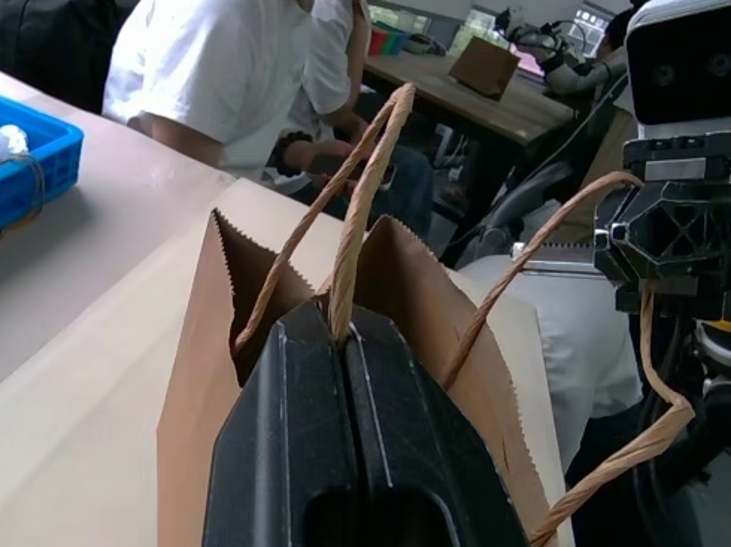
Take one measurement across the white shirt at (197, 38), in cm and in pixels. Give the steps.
True size ≈ 27.8 cm
Edge pixels: (128, 19), (303, 67)
Size in the image = √((303 − 128)² + (67 − 19)²) = 181 px
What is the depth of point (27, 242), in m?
0.48
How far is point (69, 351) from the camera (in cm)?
40.1
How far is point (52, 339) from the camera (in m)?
0.41
